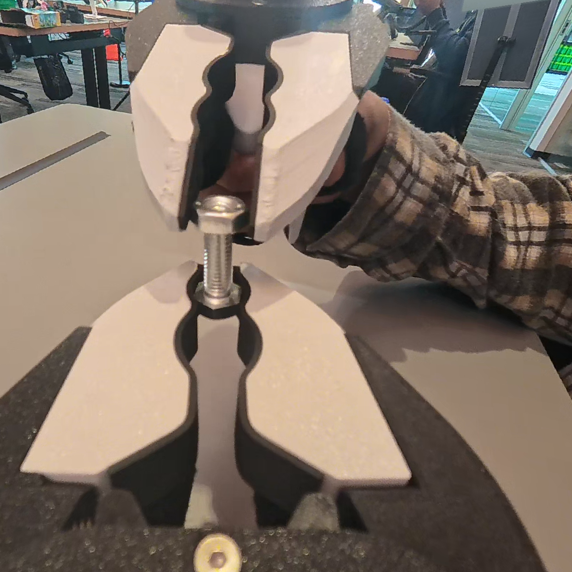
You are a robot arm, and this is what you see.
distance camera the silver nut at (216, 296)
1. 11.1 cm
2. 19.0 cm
1
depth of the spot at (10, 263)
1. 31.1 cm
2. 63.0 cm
1
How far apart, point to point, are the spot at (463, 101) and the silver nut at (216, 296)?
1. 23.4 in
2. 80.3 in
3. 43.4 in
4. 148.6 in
2
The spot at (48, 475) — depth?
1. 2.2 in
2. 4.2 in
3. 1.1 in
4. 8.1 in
1
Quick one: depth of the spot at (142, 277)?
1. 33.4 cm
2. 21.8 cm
1
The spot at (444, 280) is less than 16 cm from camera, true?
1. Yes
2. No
2
